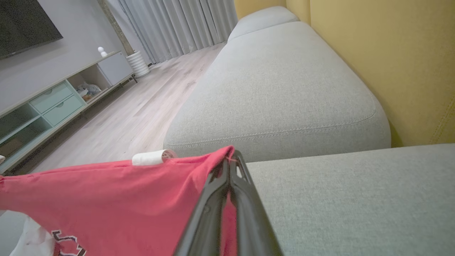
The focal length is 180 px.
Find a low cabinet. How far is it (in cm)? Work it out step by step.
Pixel: (53, 103)
Opposite edges: (43, 89), (67, 122)
Apparent size = √((67 - 43)² + (122 - 89)²) = 41 px
Actual size ≈ 36.3 cm
Depth = focal length · actual size / apparent size = 180 · 36.3 / 41 = 159.4 cm
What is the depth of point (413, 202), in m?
0.170
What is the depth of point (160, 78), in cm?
243.8
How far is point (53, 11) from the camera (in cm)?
195.2
